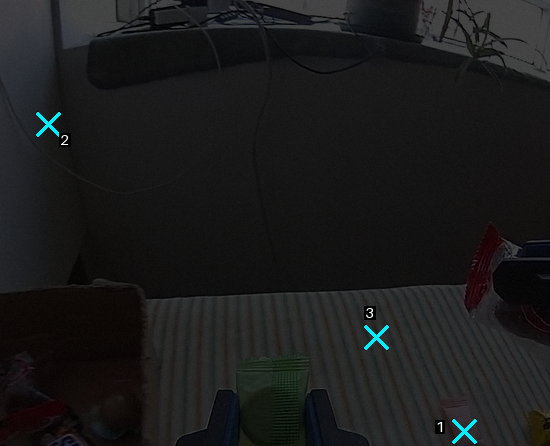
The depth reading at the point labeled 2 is 46.6 cm.
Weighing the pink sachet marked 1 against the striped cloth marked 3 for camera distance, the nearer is the pink sachet.
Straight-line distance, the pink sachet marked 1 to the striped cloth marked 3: 9.8 cm.
